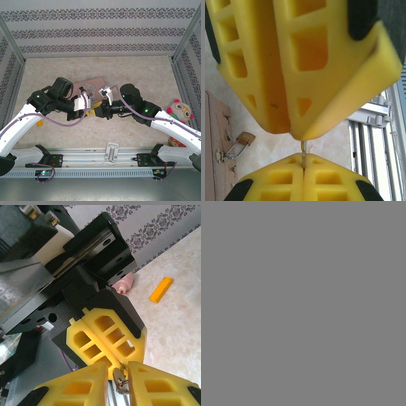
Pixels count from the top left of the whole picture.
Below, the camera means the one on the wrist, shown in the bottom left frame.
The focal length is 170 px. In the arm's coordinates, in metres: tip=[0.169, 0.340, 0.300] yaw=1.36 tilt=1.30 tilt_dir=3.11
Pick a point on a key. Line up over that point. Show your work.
Key: at (120, 380)
Where the gripper would land: (118, 369)
Error right in the picture ≈ -0.008 m
Error up in the picture ≈ 0.001 m
Picture right, in the arm's axes = (cos(yaw), sin(yaw)) = (cos(1.36), sin(1.36)) = (0.209, 0.978)
Picture up, in the arm's axes = (-sin(yaw), cos(yaw)) = (-0.978, 0.209)
Move = error right × picture right + error up × picture up = -0.008 × (0.209, 0.978) + 0.001 × (-0.978, 0.209) = (-0.003, -0.008) m
Goal = tip + move = (0.169, 0.340) + (-0.003, -0.008) = (0.166, 0.332) m
Distance to move = √((-0.003)² + (-0.008)²) = 0.009 m
Lined up before moving (within 0.02 m)? 0.009 < 0.02, so yes
